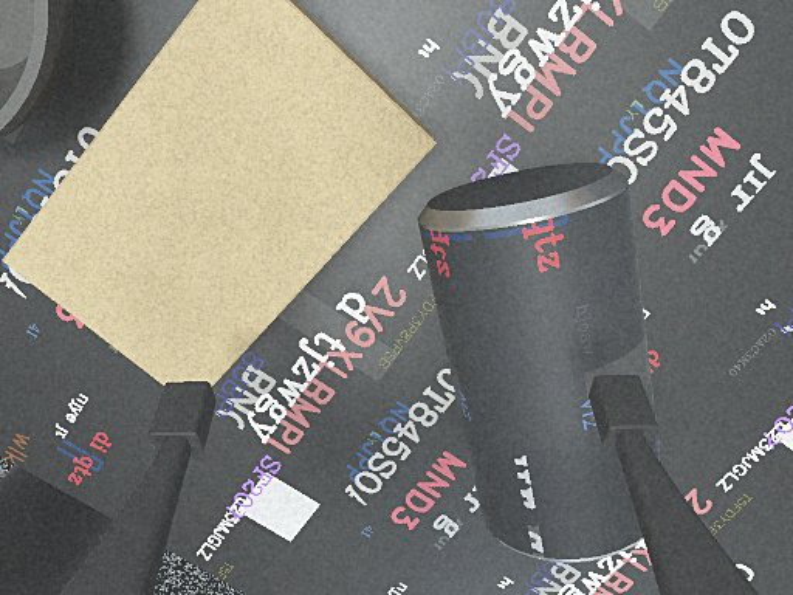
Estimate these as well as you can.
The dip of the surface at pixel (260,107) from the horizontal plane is 0 deg.
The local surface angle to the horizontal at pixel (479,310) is 38 deg.
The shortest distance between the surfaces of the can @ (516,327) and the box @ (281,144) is 1.3 cm.
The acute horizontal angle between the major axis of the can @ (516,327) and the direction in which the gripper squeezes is 78 deg.
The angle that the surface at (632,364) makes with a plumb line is 47 deg.
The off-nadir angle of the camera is 18 deg.
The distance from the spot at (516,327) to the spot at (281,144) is 8.4 cm.
